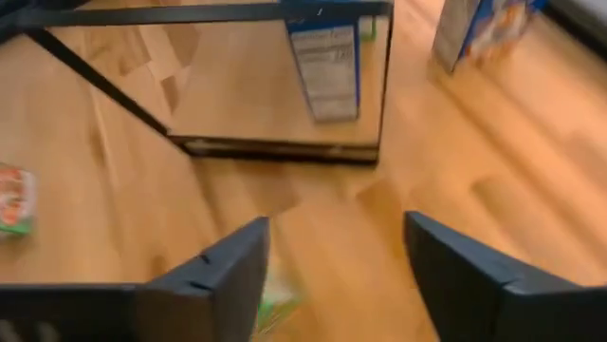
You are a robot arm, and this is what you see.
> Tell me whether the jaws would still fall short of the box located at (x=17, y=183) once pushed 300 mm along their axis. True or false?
false
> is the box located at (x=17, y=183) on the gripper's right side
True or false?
false
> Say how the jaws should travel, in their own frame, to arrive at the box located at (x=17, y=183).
left by 330 mm / down by 74 mm / forward by 211 mm
